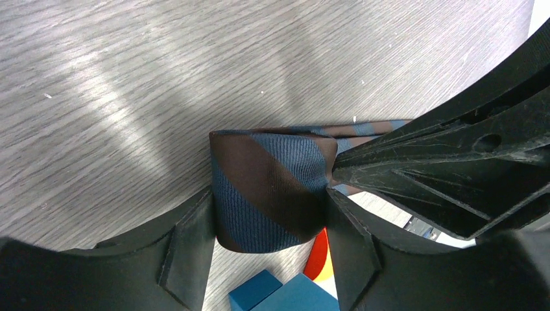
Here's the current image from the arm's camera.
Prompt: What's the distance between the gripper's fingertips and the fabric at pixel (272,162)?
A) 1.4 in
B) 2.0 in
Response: A)

